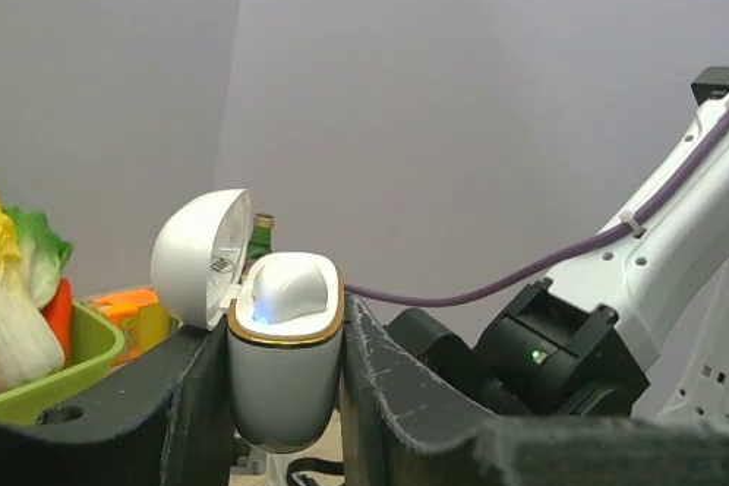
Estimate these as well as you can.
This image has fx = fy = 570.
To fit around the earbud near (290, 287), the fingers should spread 14 millimeters.
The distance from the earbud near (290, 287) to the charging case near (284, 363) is 15 millimeters.
